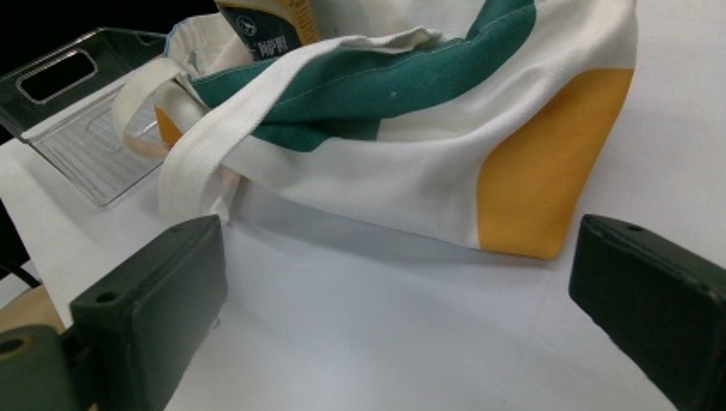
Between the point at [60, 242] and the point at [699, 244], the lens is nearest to the point at [699, 244].
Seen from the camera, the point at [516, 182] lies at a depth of 7 inches.
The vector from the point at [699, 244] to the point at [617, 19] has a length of 4 inches.
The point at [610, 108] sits 7 inches from the camera.
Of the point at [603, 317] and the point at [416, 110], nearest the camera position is the point at [603, 317].
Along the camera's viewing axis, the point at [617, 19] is 7 inches out.
